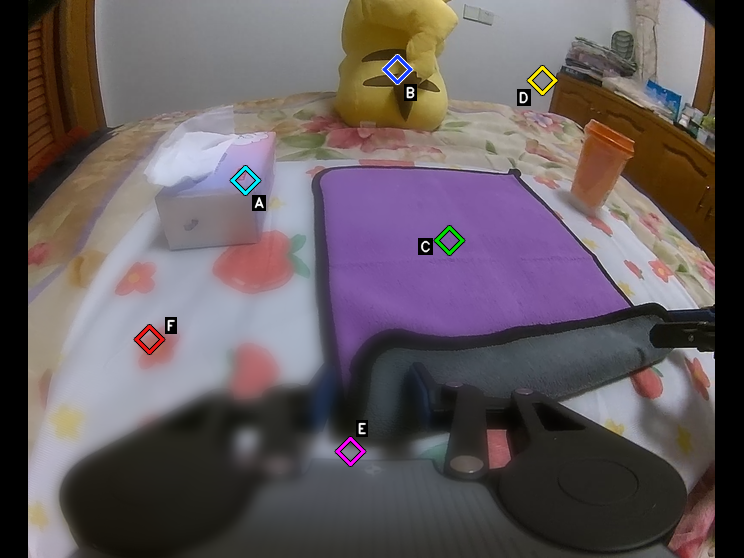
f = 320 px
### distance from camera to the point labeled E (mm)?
147 mm

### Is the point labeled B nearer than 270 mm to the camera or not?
no

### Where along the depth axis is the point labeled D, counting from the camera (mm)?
1359 mm

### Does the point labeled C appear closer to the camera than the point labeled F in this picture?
no

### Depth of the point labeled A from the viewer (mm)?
226 mm

